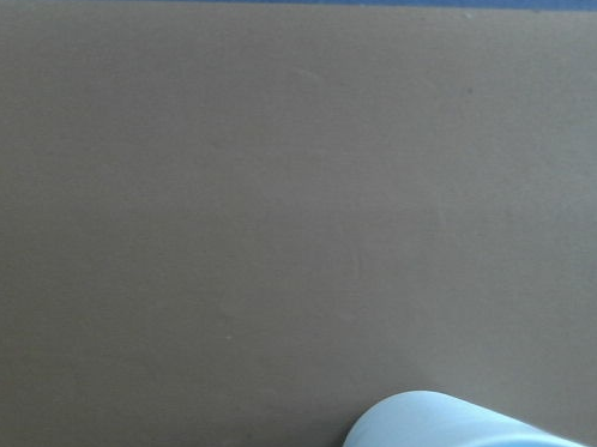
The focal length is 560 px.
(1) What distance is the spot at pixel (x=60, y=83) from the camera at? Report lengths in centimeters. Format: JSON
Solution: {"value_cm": 21.4}
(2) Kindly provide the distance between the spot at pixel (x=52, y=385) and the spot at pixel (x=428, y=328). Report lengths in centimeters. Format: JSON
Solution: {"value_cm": 14.2}
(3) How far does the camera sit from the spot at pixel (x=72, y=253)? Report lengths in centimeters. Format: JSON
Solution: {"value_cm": 20.9}
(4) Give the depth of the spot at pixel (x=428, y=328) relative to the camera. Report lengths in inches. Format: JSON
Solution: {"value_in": 8.4}
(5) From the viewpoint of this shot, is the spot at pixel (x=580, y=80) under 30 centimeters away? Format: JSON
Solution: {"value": true}
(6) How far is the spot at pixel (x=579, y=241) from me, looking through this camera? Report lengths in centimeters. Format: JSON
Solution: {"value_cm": 21.9}
